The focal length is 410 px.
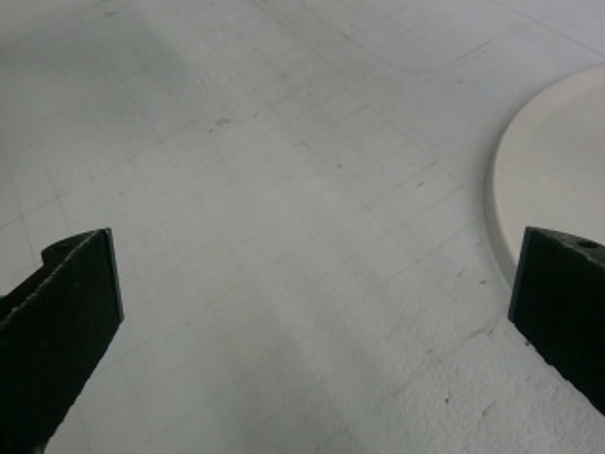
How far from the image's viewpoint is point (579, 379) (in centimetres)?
8.2

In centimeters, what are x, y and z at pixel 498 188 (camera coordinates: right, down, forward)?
(9.3, -1.8, 20.3)

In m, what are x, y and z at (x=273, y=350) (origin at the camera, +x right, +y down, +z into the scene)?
(-0.013, 0.055, 0.182)

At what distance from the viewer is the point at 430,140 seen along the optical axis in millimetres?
236

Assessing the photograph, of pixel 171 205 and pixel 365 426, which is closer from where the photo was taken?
pixel 365 426

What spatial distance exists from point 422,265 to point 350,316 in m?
0.042

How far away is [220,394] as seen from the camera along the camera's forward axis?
17.4 centimetres

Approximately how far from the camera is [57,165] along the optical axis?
0.833 ft

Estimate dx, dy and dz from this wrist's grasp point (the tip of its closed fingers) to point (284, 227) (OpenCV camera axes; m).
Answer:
(-0.009, -0.006, 0.102)

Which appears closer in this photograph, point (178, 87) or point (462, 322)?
point (462, 322)

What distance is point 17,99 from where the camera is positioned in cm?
29.5

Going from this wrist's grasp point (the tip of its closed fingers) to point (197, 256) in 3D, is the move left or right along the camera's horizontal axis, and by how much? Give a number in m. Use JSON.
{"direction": "left", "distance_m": 0.054}

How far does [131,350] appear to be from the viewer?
187 mm

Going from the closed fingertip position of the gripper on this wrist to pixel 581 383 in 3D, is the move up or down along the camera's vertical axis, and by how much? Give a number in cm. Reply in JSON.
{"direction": "down", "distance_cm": 2.3}

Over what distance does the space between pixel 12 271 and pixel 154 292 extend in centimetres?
8.8

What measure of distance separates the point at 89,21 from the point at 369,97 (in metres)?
0.260

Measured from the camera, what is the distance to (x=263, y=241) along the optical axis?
0.212 metres

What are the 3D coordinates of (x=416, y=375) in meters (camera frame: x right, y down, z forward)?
(0.047, 0.061, 0.173)

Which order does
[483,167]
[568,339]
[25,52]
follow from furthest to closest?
[25,52], [483,167], [568,339]

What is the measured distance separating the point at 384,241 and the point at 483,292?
0.049 m

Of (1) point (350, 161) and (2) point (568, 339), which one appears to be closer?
(2) point (568, 339)

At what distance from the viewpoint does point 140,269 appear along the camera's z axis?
0.686 ft

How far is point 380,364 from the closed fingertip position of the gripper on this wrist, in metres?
0.088

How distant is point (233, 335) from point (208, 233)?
0.191ft

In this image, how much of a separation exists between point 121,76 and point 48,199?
0.113 meters

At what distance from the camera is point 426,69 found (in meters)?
0.267

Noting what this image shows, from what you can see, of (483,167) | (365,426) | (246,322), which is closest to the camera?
(365,426)
